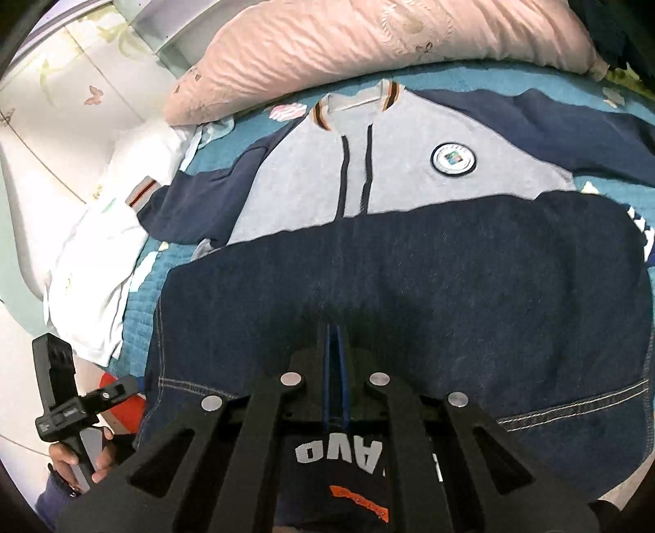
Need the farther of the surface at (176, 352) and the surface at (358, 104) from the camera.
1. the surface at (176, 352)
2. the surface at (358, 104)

2.

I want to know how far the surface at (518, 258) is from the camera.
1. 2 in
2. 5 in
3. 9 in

2.

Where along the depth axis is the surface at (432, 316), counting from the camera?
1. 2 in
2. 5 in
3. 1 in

2.

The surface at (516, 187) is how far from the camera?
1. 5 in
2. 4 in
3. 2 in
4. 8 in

4.

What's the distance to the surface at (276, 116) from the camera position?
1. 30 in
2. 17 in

2.

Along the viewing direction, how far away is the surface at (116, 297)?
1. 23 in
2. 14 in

2.

